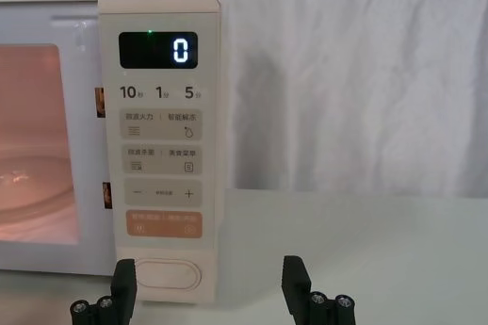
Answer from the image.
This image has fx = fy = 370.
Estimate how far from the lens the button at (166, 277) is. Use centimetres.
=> Looks like 30.4 cm.
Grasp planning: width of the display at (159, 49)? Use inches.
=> My estimate is 1.0 in.
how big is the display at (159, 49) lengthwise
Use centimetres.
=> Roughly 5.3 cm at its longest.
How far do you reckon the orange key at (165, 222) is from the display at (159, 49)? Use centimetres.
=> ~13.0 cm
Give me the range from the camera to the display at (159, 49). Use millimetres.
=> About 247 mm.
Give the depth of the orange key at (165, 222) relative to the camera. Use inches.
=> Depth: 11.3 in.
